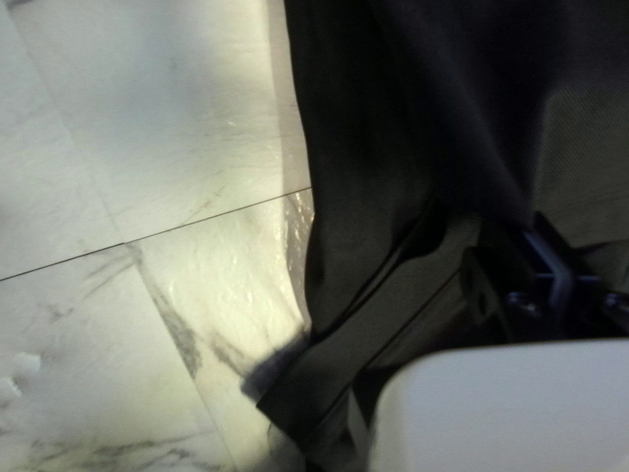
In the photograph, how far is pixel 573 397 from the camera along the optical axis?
69 mm

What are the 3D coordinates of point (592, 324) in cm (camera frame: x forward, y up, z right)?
(11.2, -2.1, 6.6)

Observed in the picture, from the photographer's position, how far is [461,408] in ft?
0.223

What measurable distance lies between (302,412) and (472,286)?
5.04 inches

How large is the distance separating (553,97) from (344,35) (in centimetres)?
7.3

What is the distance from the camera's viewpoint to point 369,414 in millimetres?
90

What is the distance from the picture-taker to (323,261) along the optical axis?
20.0cm

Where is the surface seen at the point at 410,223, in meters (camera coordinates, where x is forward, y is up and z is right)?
(0.202, 0.005, 0.041)

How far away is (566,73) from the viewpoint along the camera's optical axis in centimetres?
15.1

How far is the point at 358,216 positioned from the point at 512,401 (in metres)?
0.130

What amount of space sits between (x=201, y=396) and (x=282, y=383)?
4.3 cm

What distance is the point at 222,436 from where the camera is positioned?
0.821 feet

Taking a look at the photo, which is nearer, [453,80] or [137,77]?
[453,80]

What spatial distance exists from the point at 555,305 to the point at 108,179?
16.0 centimetres

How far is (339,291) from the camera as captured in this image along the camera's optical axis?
0.691ft

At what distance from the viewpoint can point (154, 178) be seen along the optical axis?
18.7cm

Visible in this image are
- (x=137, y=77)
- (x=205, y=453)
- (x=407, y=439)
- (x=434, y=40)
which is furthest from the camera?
(x=205, y=453)

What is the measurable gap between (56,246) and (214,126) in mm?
80

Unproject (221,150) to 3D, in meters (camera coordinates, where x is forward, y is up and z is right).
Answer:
(0.187, 0.033, -0.037)

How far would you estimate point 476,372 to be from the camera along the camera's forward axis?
7.3 centimetres

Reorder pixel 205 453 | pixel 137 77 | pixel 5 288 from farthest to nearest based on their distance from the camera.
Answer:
pixel 205 453
pixel 5 288
pixel 137 77

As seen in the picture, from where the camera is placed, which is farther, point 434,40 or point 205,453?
point 205,453
